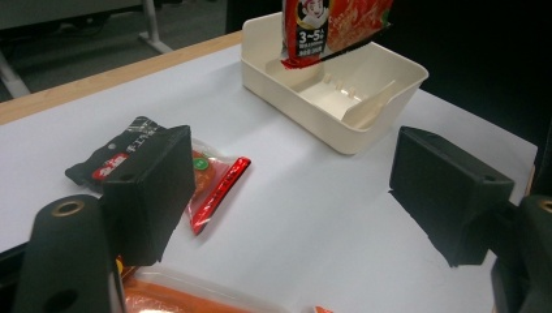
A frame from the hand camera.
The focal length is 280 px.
The distance from the camera to the surface at 400,119 is 0.442 m.
The segment joining the surface at 400,119 and the surface at 106,281 has a length of 0.460 m.
The straight-line distance between the surface at 468,166 and the surface at 225,74 is 0.430 m.
The distance from the camera to the surface at 106,281 is 0.048 m.
The camera sees the surface at 173,252 at a depth of 0.251 m.
Measured from the camera, the closer of the surface at 119,22 and the surface at 146,178 is the surface at 146,178.
